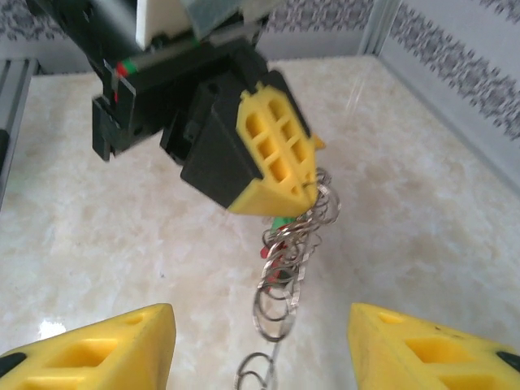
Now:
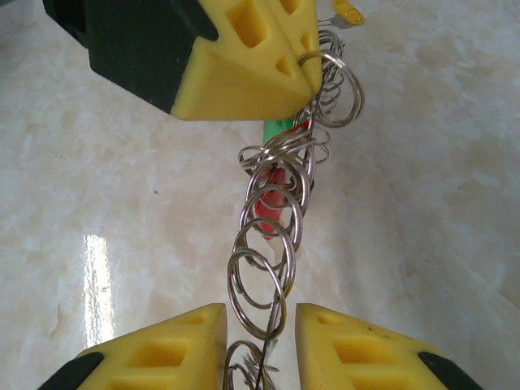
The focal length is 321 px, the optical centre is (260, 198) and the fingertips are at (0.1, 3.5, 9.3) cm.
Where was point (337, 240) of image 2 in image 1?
[315, 317]
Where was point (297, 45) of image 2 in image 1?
[303, 178]
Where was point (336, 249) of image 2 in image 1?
[315, 324]
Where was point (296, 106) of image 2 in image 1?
[300, 210]
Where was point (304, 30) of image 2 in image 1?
[308, 170]
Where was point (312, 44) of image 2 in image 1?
[312, 177]
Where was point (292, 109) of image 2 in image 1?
[297, 212]
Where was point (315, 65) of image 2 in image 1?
[313, 189]
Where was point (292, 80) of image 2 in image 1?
[299, 198]
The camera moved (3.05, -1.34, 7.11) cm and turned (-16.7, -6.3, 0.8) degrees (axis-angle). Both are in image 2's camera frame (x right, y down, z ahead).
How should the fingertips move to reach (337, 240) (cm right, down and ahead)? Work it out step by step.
In image 1: (315, 317)
Lens distortion: small
With the camera's turn undone = (315, 317) rotated by (16.7, 6.3, -0.8) degrees = (349, 219)
Shift in y = 219 − 240 = -21 px
Pixels from centre = 219 − 198 = 21 px
Depth = (focal length × move down − pixels from centre × move ahead) ÷ shift = (321 × (-1.34) − 21 × 7.11) ÷ (-21) = (-430.14 − 149.31) ÷ (-21) = -579.45 ÷ (-21) = 27.6 cm
Right of the camera = (x − centre x) × depth ÷ focal length = (337 − 260) × 27.6 ÷ 321 = 6.6 cm
Down from the camera = (y − centre y) × depth ÷ focal length = (240 − 198) × 27.6 ÷ 321 = 3.6 cm
From the fingertips = (right, down, depth) − fingertips = (6.6, 3.6, 27.6) − (0.1, 3.5, 9.3) = (6.5, 0.1, 18.3) cm
Would the fingertips close on that exact spot? no
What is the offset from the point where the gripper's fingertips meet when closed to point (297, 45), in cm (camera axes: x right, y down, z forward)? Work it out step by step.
In image 1: (303, 178)
Lens distortion: small
With the camera's turn undone = (303, 178) rotated by (16.7, 6.3, -0.8) degrees = (343, 77)
Shift in x = 343 − 297 = 46 px
Pixels from centre = 343 − 260 = 83 px
Depth = (focal length × move right − pixels from centre × move ahead) ÷ shift = (321 × 3.05 − 83 × 7.11) ÷ 46 = (979.05 − 590.13) ÷ 46 = 388.92 ÷ 46 = 8.5 cm
Right of the camera = (x − centre x) × depth ÷ focal length = (297 − 260) × 8.5 ÷ 321 = 1.0 cm
Down from the camera = (y − centre y) × depth ÷ focal length = (45 − 198) × 8.5 ÷ 321 = -4.1 cm
From the fingertips = (right, down, depth) − fingertips = (1.0, -4.1, 8.5) − (0.1, 3.5, 9.3) = (0.9, -7.6, -0.8) cm
Would the fingertips close on that exact spot? no
